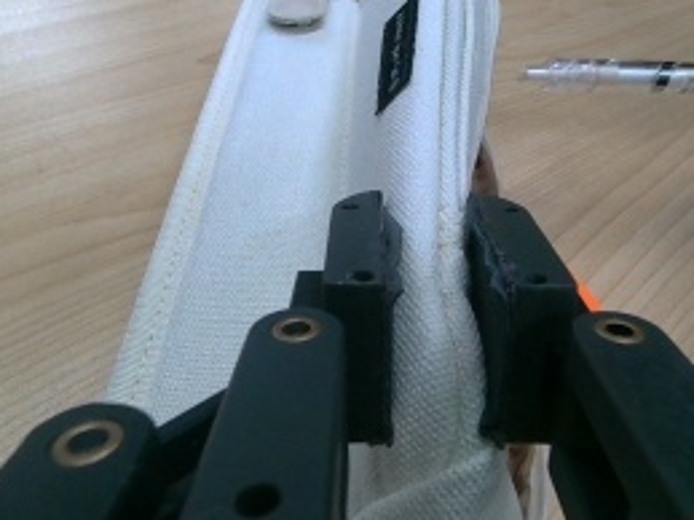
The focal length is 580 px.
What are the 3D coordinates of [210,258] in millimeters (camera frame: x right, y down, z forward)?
(-44, -1, 193)

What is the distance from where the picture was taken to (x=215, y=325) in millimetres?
181

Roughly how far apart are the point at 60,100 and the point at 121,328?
0.103 meters

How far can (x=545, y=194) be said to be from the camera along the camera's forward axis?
0.250m

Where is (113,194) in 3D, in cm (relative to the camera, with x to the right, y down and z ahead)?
(-8.0, -2.3, 20.6)

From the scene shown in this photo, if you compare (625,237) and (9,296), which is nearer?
(9,296)

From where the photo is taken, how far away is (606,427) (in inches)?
2.50

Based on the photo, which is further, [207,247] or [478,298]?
[207,247]

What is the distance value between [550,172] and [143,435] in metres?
0.236

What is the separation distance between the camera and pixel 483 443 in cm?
9.1

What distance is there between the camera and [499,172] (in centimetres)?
25.3

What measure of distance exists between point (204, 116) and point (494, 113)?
13.6 centimetres

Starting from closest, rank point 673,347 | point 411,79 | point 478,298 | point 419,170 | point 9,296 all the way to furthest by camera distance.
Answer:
point 673,347
point 478,298
point 419,170
point 411,79
point 9,296

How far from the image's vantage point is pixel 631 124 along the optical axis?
295 mm

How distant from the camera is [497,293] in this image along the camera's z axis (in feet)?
0.291

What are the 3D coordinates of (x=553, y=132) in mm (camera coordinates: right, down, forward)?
(101, -62, 277)

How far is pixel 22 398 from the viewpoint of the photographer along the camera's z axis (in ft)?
0.532

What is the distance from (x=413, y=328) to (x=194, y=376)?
9.5 cm

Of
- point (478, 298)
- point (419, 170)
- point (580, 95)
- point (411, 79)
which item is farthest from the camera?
point (580, 95)

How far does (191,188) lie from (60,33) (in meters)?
0.105

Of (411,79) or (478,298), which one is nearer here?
(478,298)

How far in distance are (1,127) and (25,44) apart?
0.049m

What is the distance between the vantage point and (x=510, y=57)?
30.9 cm
